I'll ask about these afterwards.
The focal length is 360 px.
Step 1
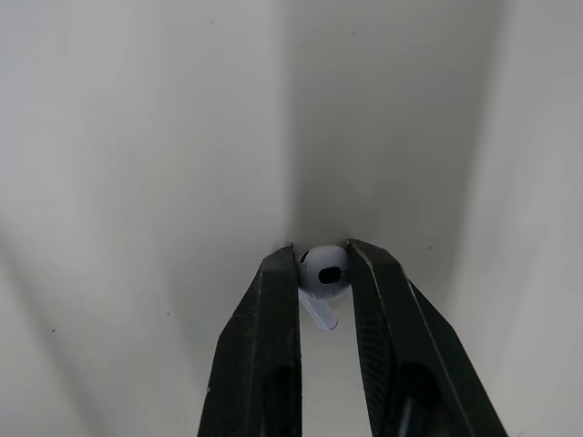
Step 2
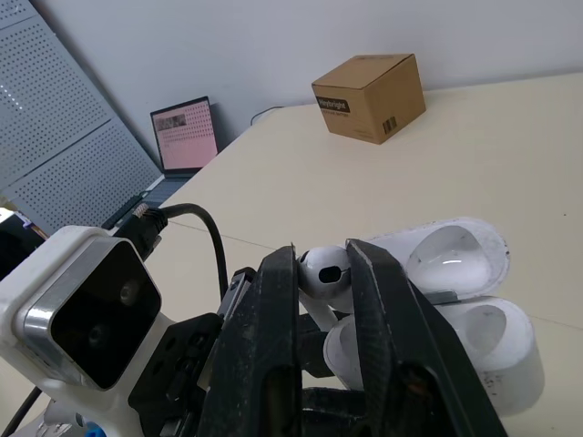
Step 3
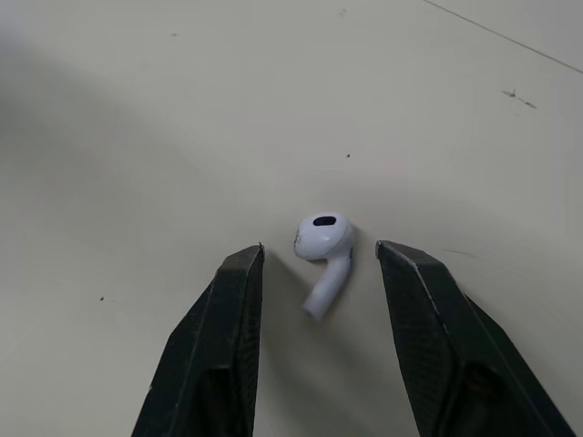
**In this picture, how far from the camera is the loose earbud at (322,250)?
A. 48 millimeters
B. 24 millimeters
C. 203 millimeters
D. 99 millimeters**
D

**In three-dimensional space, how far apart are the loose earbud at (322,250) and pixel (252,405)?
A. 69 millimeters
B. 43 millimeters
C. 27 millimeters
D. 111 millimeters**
B

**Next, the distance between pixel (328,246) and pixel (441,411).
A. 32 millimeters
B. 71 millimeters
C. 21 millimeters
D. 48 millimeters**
D

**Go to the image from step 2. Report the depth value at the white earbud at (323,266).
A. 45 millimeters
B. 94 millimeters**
B

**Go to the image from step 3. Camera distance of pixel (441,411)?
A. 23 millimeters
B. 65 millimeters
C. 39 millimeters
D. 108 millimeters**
B

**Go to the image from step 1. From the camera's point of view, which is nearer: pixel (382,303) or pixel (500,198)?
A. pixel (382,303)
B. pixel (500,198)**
A

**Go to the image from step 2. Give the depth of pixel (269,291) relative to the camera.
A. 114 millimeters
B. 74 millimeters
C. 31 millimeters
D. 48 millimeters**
B

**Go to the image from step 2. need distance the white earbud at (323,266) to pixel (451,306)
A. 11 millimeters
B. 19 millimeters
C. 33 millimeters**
C

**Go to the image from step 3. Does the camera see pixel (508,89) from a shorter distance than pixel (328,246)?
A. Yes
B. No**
B

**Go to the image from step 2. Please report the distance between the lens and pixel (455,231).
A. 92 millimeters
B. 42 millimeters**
A

